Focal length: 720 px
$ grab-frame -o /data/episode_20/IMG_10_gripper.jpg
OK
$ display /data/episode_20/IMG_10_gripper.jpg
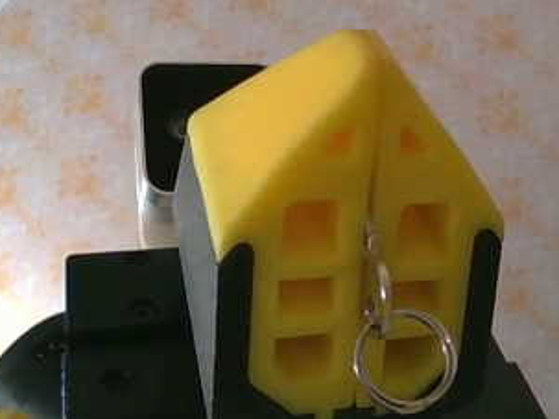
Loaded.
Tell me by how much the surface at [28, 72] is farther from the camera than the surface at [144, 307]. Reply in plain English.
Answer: The difference in camera distance, the surface at [28, 72] minus the surface at [144, 307], is 67 centimetres.
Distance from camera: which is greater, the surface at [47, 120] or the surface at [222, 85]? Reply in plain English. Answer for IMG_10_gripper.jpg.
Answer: When the surface at [47, 120] and the surface at [222, 85] are compared by camera distance, the farther is the surface at [47, 120].
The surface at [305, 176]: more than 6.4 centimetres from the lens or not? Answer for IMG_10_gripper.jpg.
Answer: Yes.
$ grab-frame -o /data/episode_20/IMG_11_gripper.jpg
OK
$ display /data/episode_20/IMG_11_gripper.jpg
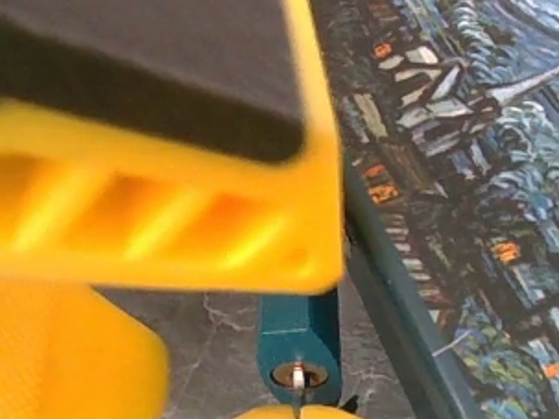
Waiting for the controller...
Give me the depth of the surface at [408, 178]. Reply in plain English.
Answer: The distance from the camera to the surface at [408, 178] is 10 centimetres.
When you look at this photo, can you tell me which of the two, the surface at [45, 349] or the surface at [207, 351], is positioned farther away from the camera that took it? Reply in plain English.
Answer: Between the surface at [207, 351] and the surface at [45, 349], the one that lies farther from the camera is the surface at [207, 351].
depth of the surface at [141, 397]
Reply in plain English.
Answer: The surface at [141, 397] is at a depth of 11 centimetres.
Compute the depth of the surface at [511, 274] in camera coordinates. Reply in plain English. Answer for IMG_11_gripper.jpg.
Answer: The camera's distance to the surface at [511, 274] comes out to 9 centimetres.
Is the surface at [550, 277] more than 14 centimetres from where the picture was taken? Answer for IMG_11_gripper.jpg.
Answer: No.
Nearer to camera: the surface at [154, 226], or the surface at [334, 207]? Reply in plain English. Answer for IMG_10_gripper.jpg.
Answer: Of the surface at [334, 207] and the surface at [154, 226], the one nearer the lens is the surface at [334, 207].
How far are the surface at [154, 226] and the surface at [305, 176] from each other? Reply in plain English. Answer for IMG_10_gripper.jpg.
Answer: Going straight from the surface at [154, 226] to the surface at [305, 176] covers 11 centimetres.
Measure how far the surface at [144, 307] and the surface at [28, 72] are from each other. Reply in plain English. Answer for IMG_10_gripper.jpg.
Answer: Measured in 3D, the distance from the surface at [144, 307] to the surface at [28, 72] is 74 centimetres.
